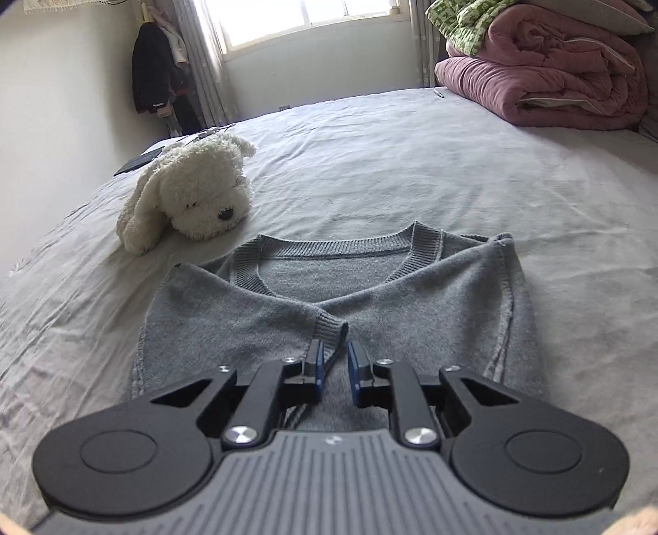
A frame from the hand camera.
Question: Please tell me the depth of the spot at pixel (270,201) as seen from the camera. I need it in inches.
Answer: 16.0

Question: Please tell me the depth of the spot at pixel (496,368) as seen from the camera. I need it in inches.
Answer: 5.7

Question: Please tell me the depth of the spot at pixel (77,319) as seen from the camera. I need it in inches.
Answer: 11.4

Question: Please tell me the depth of the spot at pixel (367,161) as seen from the camera. I need it in inches.
Answer: 17.7

Question: Please tell me the depth of the spot at pixel (132,153) as seen from the camera. I need it in inches.
Answer: 71.8

Question: Please tell me the depth of the spot at pixel (288,312) as seen from the camera. I need it in inches.
Answer: 8.4

